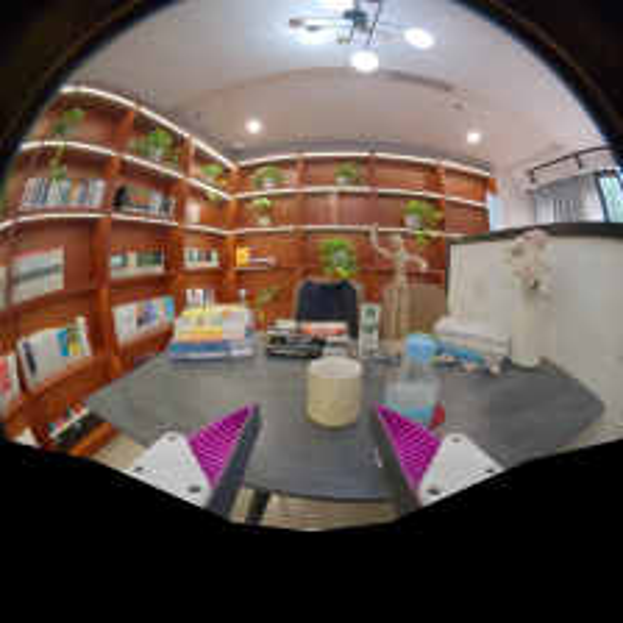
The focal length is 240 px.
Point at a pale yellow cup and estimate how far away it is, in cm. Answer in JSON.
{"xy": [335, 385], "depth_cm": 32.7}
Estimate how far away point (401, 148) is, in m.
2.088
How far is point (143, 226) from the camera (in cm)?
149.7
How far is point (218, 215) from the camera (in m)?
2.570
